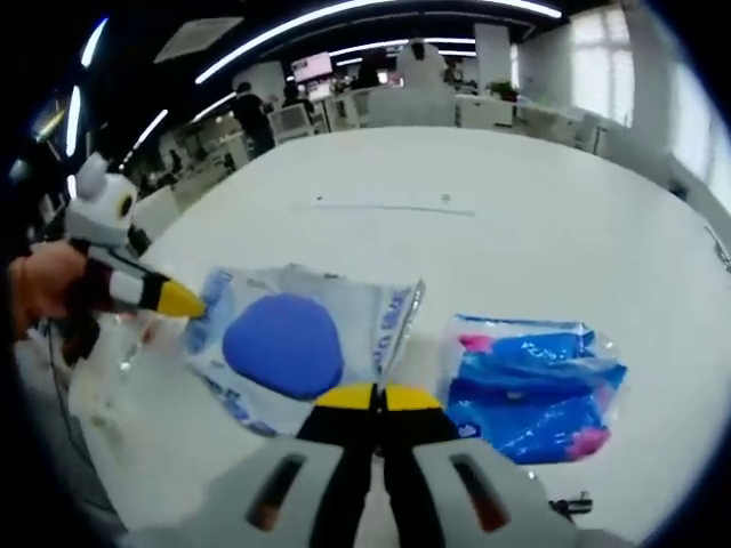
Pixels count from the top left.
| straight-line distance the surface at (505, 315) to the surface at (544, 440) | 10.6 cm |
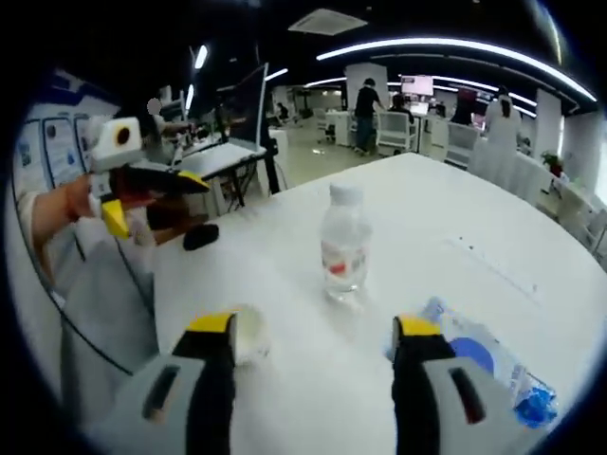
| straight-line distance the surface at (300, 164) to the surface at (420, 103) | 238.2 cm |
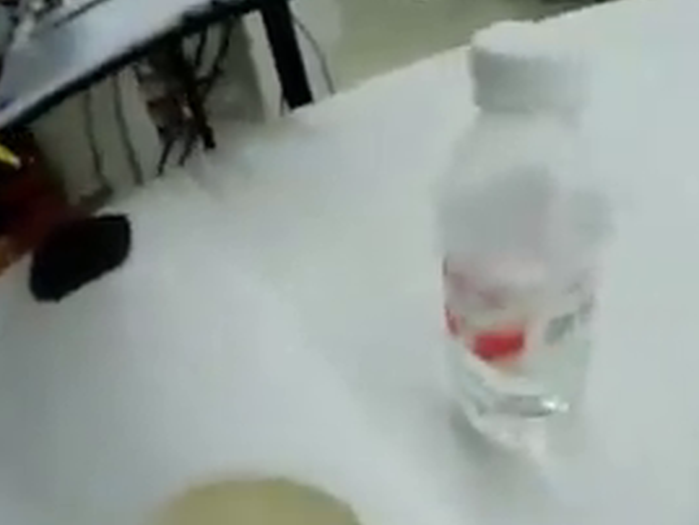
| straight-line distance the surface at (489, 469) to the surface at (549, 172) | 14.4 cm |
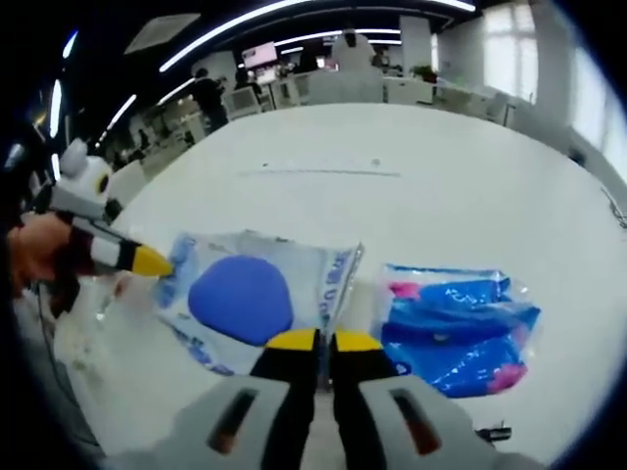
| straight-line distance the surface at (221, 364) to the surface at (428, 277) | 18.5 cm |
